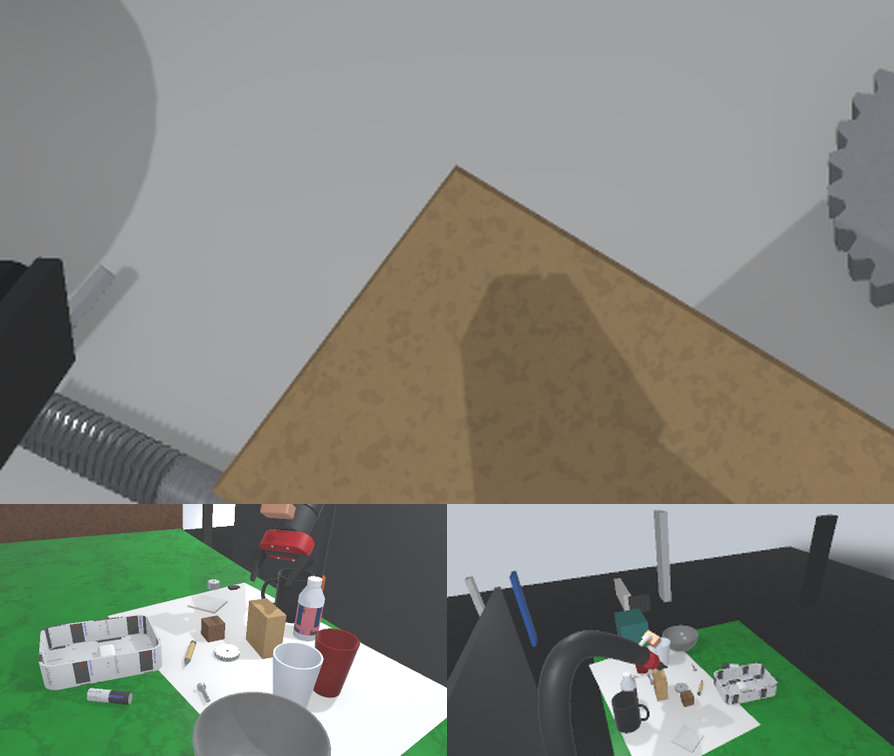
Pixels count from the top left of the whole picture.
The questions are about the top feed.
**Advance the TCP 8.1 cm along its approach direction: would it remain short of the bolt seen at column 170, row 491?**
yes

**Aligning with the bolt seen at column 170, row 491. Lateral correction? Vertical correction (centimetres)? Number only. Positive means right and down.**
(-7.2, 9.1)

